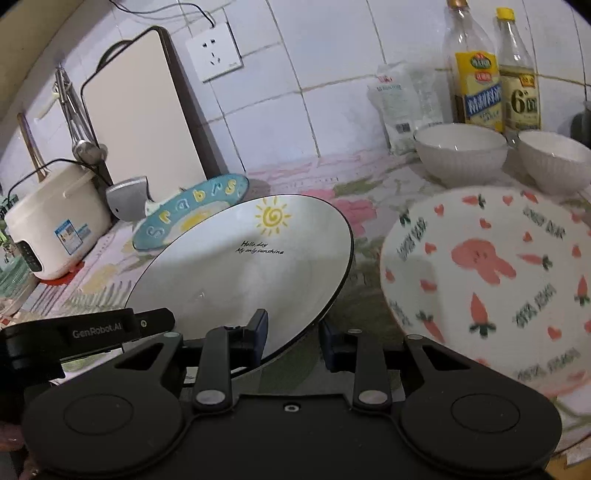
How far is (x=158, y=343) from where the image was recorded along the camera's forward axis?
0.082m

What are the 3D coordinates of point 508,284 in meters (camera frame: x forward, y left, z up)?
(0.154, -0.158, -0.021)

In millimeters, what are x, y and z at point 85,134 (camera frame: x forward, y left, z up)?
(477, 497, 295)

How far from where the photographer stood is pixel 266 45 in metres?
0.355

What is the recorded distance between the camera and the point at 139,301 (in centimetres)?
19.1

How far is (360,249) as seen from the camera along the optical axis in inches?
9.71

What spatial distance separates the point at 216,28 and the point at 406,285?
0.482 meters

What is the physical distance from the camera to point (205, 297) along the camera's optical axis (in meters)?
0.206

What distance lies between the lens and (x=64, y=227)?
0.439 meters

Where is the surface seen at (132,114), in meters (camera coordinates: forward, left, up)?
(0.433, 0.320, 0.286)

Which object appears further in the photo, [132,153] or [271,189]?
[132,153]

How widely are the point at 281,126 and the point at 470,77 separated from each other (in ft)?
1.089

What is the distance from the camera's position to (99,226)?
0.536 meters

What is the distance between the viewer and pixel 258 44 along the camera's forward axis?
0.356 metres

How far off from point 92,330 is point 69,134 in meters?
0.732

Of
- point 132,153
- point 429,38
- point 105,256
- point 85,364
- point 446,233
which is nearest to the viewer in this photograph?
point 446,233

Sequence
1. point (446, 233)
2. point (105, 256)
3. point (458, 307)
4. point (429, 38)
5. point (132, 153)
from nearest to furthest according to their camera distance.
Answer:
point (458, 307)
point (446, 233)
point (429, 38)
point (105, 256)
point (132, 153)

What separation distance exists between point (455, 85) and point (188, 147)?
476mm

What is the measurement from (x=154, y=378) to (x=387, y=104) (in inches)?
16.82

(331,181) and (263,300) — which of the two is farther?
(331,181)

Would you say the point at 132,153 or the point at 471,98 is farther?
the point at 132,153

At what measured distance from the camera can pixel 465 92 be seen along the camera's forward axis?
0.292 meters

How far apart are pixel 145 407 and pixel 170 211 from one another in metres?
0.450
